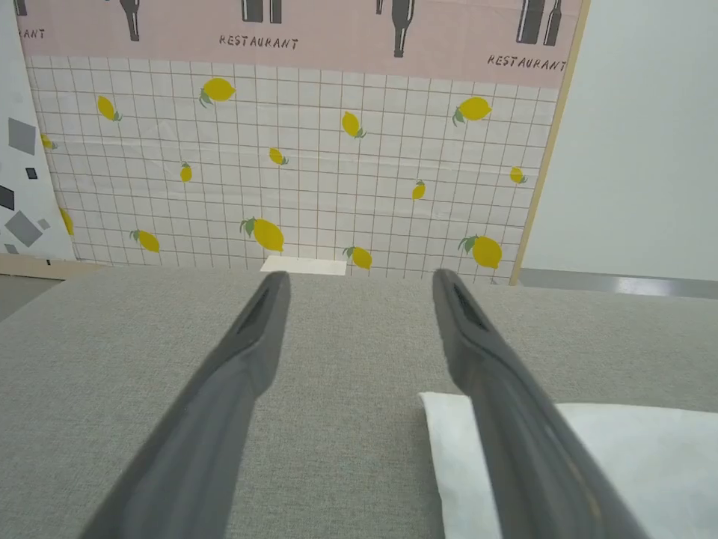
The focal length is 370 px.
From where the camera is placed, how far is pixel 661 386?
0.33m

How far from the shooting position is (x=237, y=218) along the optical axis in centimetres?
99.3

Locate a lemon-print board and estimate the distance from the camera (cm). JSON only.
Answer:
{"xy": [290, 165], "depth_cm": 92.4}

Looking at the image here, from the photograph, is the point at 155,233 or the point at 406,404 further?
the point at 155,233

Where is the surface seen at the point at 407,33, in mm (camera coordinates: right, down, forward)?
(104, -518, 786)

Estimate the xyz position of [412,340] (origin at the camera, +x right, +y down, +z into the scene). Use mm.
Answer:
(51, 69, 361)

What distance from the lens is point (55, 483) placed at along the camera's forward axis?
209 millimetres

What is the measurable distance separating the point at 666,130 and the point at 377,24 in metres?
0.88

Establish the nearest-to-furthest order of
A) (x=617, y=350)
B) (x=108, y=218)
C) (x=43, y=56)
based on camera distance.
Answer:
(x=617, y=350), (x=43, y=56), (x=108, y=218)

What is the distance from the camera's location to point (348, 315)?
39.5cm

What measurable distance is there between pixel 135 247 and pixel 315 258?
0.53m

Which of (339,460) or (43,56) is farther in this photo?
(43,56)

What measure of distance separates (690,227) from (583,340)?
1.14m

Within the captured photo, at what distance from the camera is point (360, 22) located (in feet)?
2.55

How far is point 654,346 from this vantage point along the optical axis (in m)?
0.39

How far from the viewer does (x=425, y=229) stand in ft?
3.27

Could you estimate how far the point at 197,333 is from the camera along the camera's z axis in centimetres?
34.8

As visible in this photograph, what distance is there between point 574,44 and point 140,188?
1.11 m
